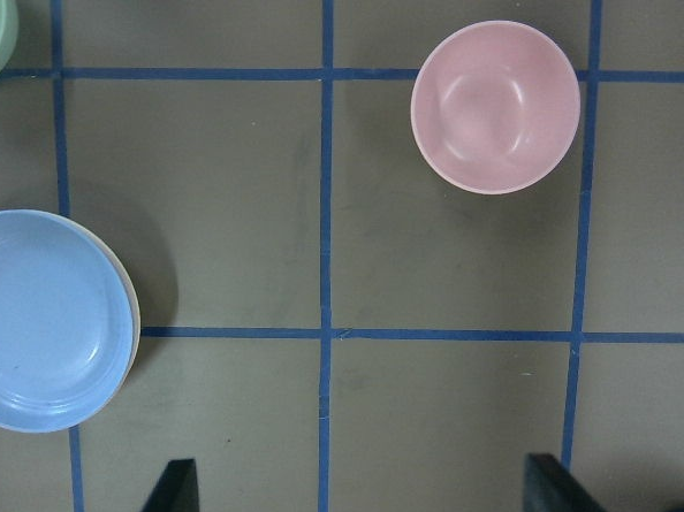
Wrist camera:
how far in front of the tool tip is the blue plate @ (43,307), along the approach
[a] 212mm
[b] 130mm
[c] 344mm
c
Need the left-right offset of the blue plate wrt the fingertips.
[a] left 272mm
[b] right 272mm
a
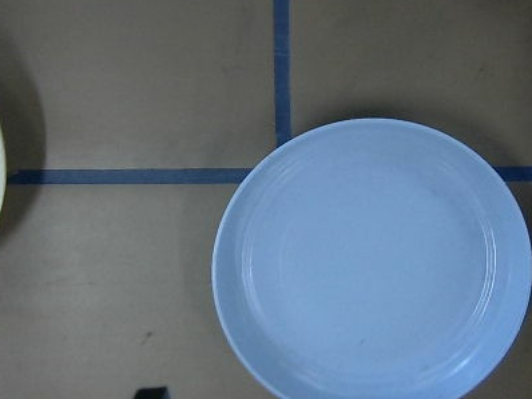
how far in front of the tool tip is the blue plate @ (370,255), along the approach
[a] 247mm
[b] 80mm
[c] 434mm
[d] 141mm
a
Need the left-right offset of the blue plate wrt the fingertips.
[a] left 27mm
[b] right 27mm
b
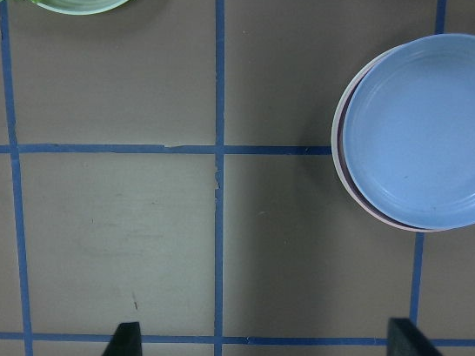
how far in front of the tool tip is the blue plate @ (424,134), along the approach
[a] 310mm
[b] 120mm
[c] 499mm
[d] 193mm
a
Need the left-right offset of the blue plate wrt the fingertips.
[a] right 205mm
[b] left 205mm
a
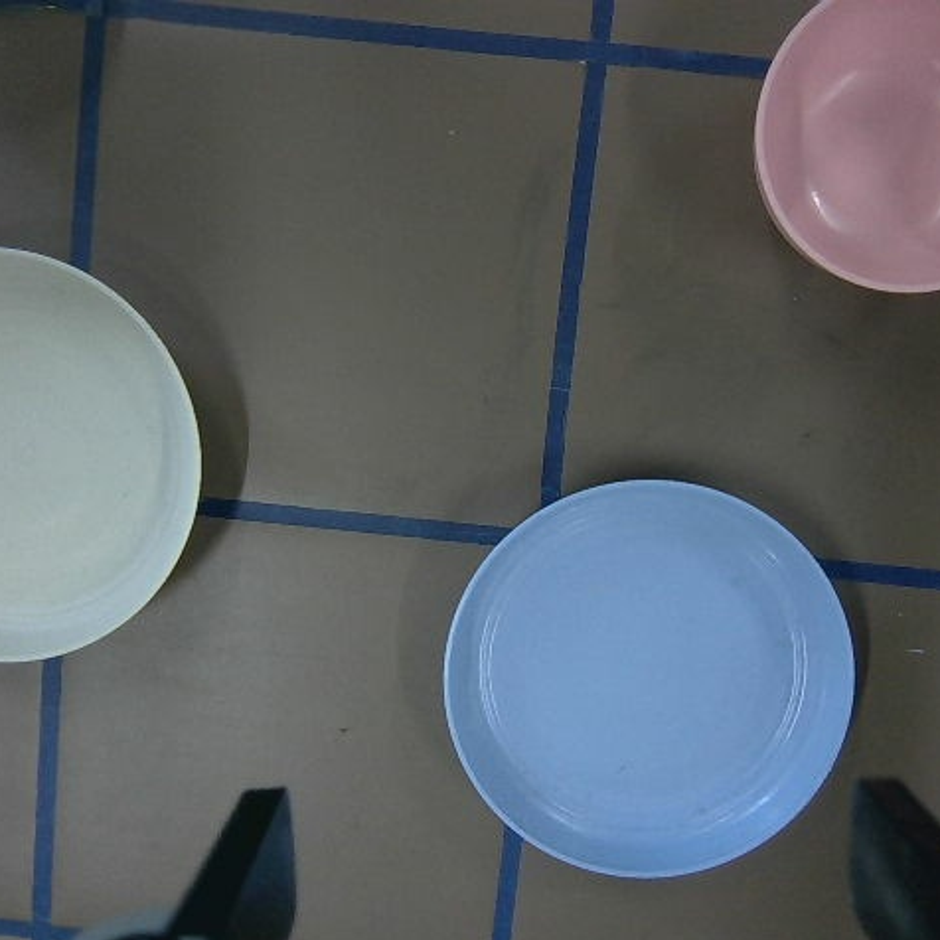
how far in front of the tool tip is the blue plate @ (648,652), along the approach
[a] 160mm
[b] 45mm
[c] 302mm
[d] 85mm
c
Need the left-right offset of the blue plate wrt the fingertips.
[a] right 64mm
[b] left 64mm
a
